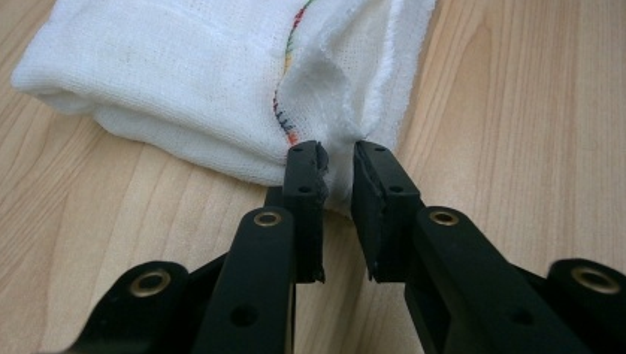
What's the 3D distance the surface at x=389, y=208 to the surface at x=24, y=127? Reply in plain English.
The actual distance between the surface at x=389, y=208 and the surface at x=24, y=127 is close to 15.5 centimetres.
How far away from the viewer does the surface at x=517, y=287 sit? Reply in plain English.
The camera sees the surface at x=517, y=287 at a depth of 5.4 centimetres.
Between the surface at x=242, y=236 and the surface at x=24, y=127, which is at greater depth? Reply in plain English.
Comparing the surface at x=24, y=127 and the surface at x=242, y=236, the more distant object is the surface at x=24, y=127.
